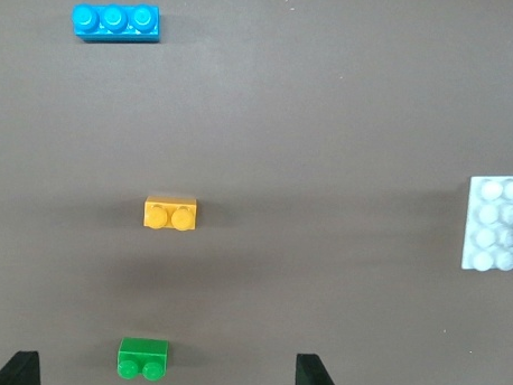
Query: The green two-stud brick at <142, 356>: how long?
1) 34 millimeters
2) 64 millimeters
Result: 2
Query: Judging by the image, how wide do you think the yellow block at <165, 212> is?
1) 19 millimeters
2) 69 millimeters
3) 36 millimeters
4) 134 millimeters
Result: 3
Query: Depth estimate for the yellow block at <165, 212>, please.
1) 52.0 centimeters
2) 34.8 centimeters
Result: 1
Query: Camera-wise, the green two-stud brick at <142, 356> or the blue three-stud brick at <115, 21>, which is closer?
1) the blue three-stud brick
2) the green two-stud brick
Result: 1
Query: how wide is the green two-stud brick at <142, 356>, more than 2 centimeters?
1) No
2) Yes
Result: 2
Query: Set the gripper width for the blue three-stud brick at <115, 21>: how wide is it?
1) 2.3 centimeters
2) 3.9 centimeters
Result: 2
